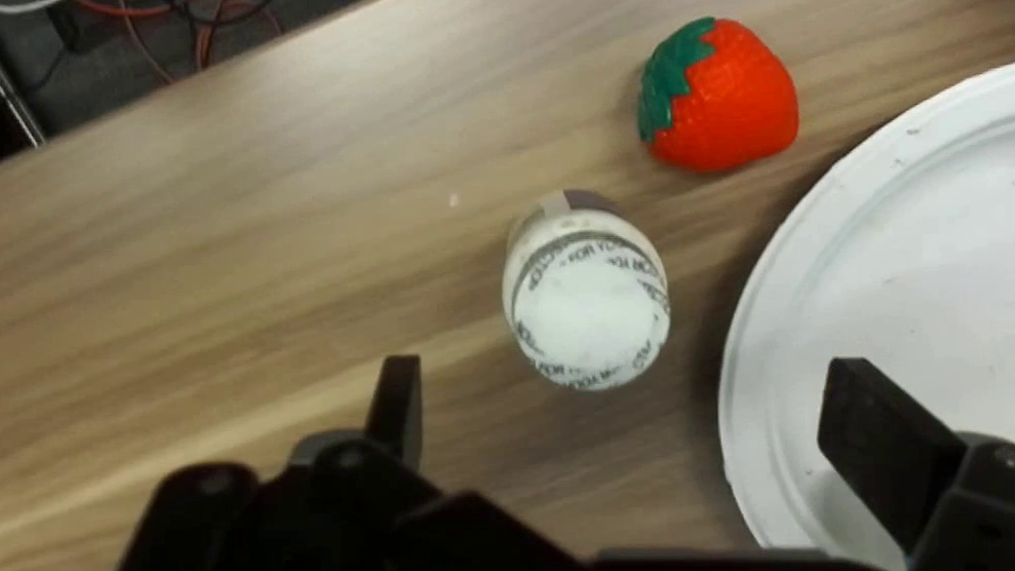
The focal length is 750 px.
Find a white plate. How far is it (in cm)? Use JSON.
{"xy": [982, 244], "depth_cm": 26.1}
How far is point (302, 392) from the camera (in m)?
0.29
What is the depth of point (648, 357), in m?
0.19
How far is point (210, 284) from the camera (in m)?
0.28
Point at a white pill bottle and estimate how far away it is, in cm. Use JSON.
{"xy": [592, 310], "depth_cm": 18.6}
